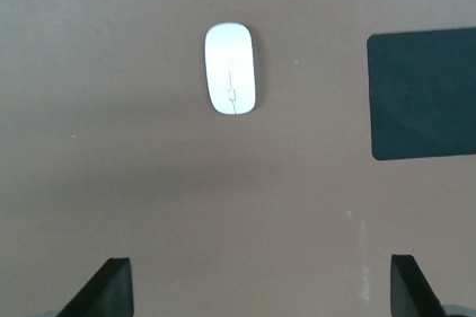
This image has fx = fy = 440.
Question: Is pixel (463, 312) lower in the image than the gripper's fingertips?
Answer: yes

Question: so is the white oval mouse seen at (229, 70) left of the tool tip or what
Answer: yes

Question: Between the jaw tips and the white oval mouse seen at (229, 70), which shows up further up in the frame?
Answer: the white oval mouse seen at (229, 70)

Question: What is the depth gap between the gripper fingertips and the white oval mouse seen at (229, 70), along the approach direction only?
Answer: approximately 15.0 inches

